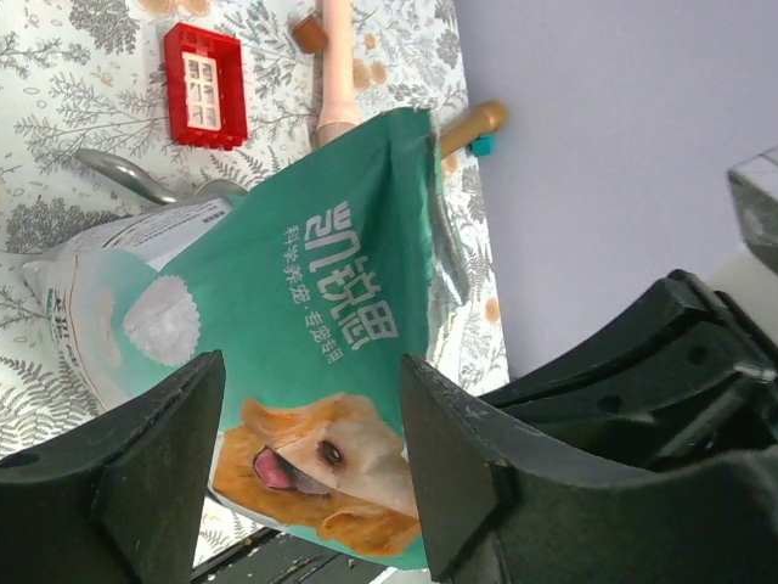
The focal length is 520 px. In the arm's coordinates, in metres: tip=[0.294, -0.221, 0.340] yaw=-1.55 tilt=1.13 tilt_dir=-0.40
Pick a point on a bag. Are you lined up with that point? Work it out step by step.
Bag: at (277, 276)
Where the gripper would land, going straight down: (29, 353)
Error right in the picture ≈ 0.018 m
Error up in the picture ≈ 0.031 m
Picture right, in the arm's axes = (cos(yaw), sin(yaw)) = (cos(-1.55), sin(-1.55)) = (0.021, -1.000)
Picture up, in the arm's axes = (-sin(yaw), cos(yaw)) = (1.000, 0.021)
Move = error right · picture right + error up · picture up = 0.018 · (0.021, -1.000) + 0.031 · (1.000, 0.021) = (0.031, -0.017) m
Target = tip + move = (0.294, -0.221) + (0.031, -0.017) = (0.325, -0.238) m
Distance to move = √(0.031² + (-0.017)²) = 0.035 m
Lined up (within 0.02 m)? 0.035 ≥ 0.02, so no
